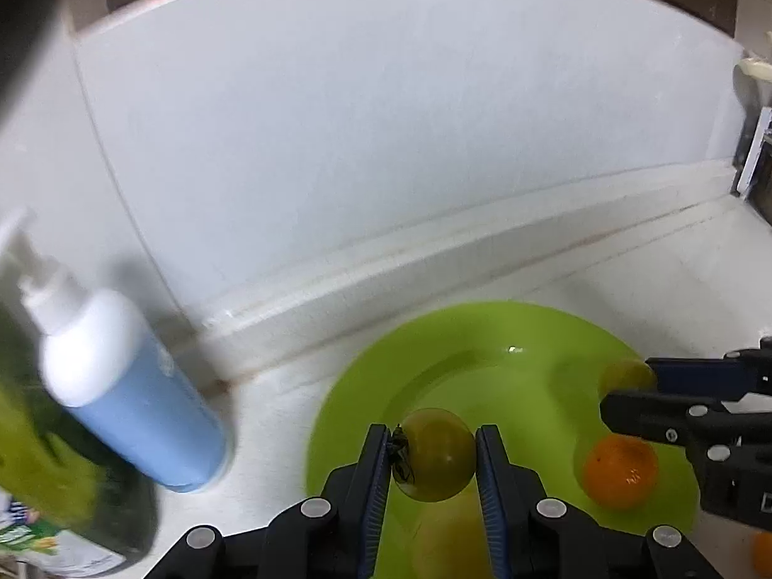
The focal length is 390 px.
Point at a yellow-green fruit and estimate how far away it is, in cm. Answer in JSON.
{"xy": [435, 445], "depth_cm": 10.8}
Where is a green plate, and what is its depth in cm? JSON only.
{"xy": [522, 368], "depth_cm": 24.4}
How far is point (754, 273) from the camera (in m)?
0.321
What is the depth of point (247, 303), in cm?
23.4
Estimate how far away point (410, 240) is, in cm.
26.6
